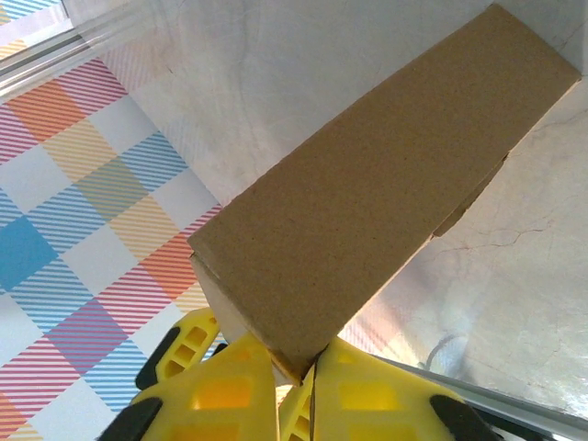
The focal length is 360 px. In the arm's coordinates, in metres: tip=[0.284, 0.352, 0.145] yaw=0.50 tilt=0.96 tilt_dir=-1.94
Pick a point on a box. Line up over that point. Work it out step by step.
Box: pixel (313, 239)
Going straight down, the gripper lands at: (545, 109)
Offset right in the picture ~ -0.015 m
Offset up in the picture ~ 0.016 m, ignoring height (the point only appears below the landing spot because of the viewpoint)
Picture right, in the arm's axes = (cos(yaw), sin(yaw)) = (cos(0.50), sin(0.50)) = (0.878, 0.479)
Picture up, in the arm's axes = (-sin(yaw), cos(yaw)) = (-0.479, 0.878)
Move = offset right * picture right + offset up * picture up = -0.015 * (0.878, 0.479) + 0.016 * (-0.479, 0.878) = (-0.021, 0.007) m
New position = tip + move = (0.284, 0.352) + (-0.021, 0.007) = (0.263, 0.359) m
Length of the move = sqrt((-0.021)**2 + 0.007**2) = 0.022 m
Already lined up (within 0.02 m)? 0.022 >= 0.02, so no
